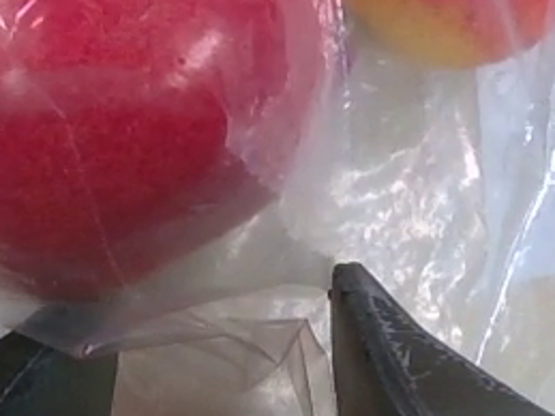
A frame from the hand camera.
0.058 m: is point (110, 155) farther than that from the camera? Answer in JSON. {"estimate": true}
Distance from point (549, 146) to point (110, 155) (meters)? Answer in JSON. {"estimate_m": 0.142}
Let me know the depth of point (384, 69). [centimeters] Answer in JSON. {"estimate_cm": 18.6}
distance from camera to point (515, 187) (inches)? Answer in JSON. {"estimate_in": 8.1}
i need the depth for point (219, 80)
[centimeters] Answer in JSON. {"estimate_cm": 10.0}
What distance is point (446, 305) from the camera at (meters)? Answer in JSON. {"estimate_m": 0.201}
